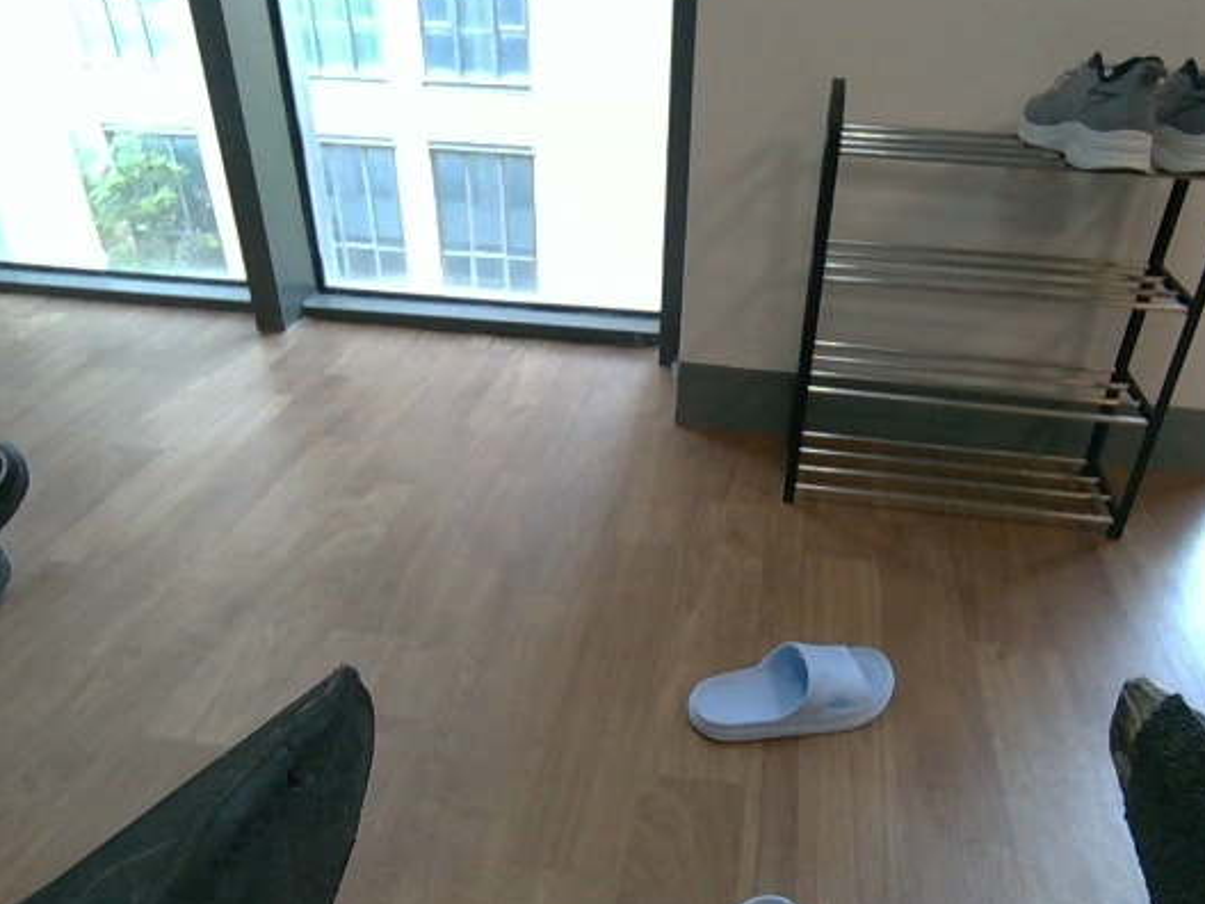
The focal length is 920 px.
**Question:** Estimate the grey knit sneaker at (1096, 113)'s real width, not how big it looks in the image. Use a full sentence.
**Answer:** Side to side, the width of the grey knit sneaker at (1096, 113) is about 14.5 centimetres.

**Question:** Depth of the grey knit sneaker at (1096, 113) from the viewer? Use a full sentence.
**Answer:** The camera is separated from the grey knit sneaker at (1096, 113) by 99.7 centimetres.

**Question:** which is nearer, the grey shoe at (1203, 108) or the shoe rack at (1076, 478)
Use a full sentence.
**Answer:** Out of the grey shoe at (1203, 108) and the shoe rack at (1076, 478), closest to the camera is the grey shoe.

